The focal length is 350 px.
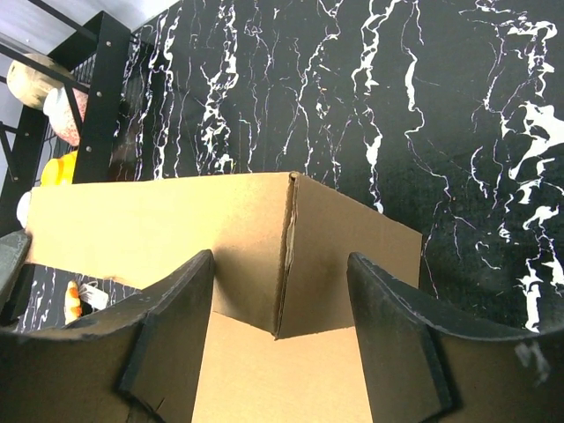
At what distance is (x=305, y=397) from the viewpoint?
0.975 ft

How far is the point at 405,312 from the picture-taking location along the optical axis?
0.273ft

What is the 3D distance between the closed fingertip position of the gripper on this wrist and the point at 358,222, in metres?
0.05

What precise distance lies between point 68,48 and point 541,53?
29.84 inches

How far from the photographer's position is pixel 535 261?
22.6 cm

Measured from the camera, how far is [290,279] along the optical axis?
0.423 ft

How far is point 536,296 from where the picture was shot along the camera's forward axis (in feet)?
0.73

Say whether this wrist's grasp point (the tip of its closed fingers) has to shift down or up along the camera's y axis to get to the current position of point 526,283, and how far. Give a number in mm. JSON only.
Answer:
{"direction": "down", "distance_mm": 26}

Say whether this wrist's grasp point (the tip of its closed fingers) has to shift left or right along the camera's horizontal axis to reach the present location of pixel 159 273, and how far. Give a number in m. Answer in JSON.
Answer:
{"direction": "left", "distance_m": 0.061}

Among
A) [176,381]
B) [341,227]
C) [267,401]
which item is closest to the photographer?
[176,381]

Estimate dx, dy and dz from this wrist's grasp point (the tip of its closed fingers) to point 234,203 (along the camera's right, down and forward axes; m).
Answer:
(-0.019, -0.024, -0.006)

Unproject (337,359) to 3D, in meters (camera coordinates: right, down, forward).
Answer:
(0.043, 0.121, 0.288)

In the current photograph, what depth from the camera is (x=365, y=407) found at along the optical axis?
268 mm

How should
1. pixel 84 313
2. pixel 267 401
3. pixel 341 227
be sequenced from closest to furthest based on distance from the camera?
pixel 341 227 → pixel 267 401 → pixel 84 313

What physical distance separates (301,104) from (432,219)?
0.19 meters

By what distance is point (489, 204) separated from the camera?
24.9cm

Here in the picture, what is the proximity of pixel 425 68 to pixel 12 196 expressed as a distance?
0.75 meters

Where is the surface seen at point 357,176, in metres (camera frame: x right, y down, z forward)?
(0.065, -0.035, 0.315)

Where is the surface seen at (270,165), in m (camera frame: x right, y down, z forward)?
(-0.016, -0.055, 0.378)

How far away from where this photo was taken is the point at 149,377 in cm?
7.8

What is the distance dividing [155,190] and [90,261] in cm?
7.2

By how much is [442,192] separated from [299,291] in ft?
0.61

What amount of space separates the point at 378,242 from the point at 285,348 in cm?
17.3

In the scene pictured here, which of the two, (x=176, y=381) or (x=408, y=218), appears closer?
(x=176, y=381)

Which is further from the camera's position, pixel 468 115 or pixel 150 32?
pixel 150 32

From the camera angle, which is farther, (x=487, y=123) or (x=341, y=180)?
(x=341, y=180)

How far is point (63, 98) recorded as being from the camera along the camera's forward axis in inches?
22.37
